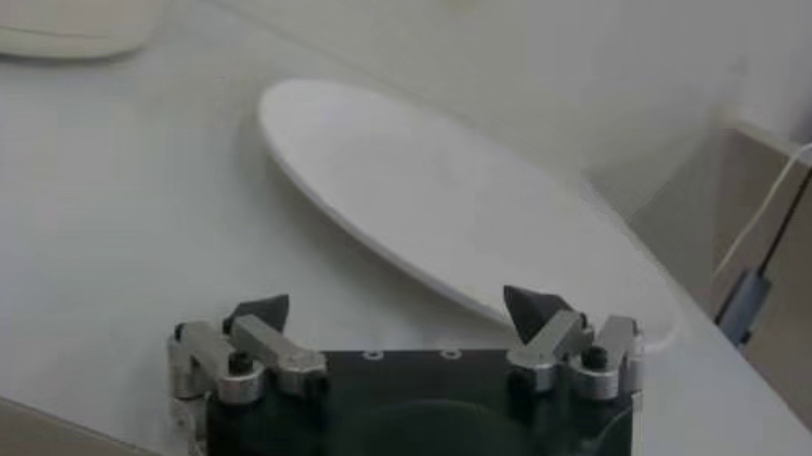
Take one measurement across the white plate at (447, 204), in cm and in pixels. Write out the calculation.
Real size ~ 29.0 cm
Opposite edges: (263, 100), (674, 336)
Size in pixels = sqrt((674 - 263)**2 + (336 - 100)**2) = 474 px
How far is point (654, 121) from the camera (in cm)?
72.7
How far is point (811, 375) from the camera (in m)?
0.83
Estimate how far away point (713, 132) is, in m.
0.73
